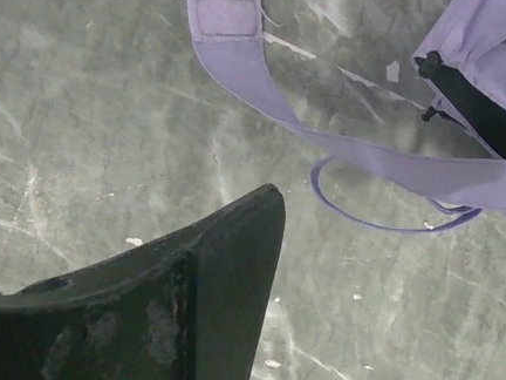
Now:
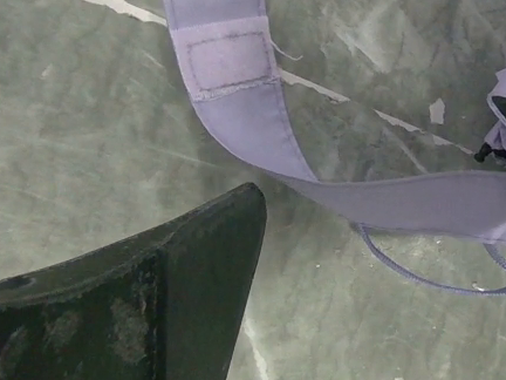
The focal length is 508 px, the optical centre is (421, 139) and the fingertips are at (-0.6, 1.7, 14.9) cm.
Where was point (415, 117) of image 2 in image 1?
[373, 75]
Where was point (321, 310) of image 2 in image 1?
[291, 228]
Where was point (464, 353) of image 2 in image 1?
[416, 282]
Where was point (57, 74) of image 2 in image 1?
[96, 27]
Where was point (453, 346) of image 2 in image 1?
[406, 275]
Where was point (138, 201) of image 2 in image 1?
[151, 126]
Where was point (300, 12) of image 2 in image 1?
out of view
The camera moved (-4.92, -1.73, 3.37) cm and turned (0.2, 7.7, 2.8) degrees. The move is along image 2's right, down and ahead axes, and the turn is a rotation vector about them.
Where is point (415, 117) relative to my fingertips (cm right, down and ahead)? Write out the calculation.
Match in image 1: (373, 75)
Lens distortion: small
Corrected for the turn = (373, 75) rotated by (-0.2, -7.7, -2.8) degrees = (300, 80)
Parallax in x = 300 - 415 = -115 px
Pixels from centre = 300 - 421 = -121 px
Depth = (focal length × move right - pixels from centre × move ahead) / parallax = (508 × (-4.92) - (-121) × 3.37) / (-115) = (-2499.36 - (-407.77)) / (-115) = -2091.59 / (-115) = 18.2 cm
Right of the camera = (x - centre x) × depth / focal length = (415 - 421) × 18.2 / 508 = -0.2 cm
Down from the camera = (y - centre y) × depth / focal length = (117 - 139) × 18.2 / 508 = -0.8 cm
From the fingertips = (right, down, depth) - fingertips = (-0.2, -0.8, 18.2) - (-0.6, 1.7, 14.9) = (0.4, -2.5, 3.3) cm
Between the fingers? no
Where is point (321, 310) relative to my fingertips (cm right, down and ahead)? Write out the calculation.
Match in image 1: (291, 228)
Lens distortion: small
Corrected for the turn = (291, 228) rotated by (-0.2, -7.7, -2.8) degrees = (220, 242)
Parallax in x = 220 - 321 = -101 px
Pixels from centre = 220 - 421 = -201 px
Depth = (focal length × move right - pixels from centre × move ahead) / parallax = (508 × (-4.92) - (-201) × 3.37) / (-101) = (-2499.36 - (-677.37)) / (-101) = -1821.99 / (-101) = 18.0 cm
Right of the camera = (x - centre x) × depth / focal length = (321 - 421) × 18.0 / 508 = -3.5 cm
Down from the camera = (y - centre y) × depth / focal length = (310 - 139) × 18.0 / 508 = 6.1 cm
From the fingertips = (right, down, depth) - fingertips = (-3.5, 6.1, 18.0) - (-0.6, 1.7, 14.9) = (-2.9, 4.4, 3.1) cm
Between the fingers? no
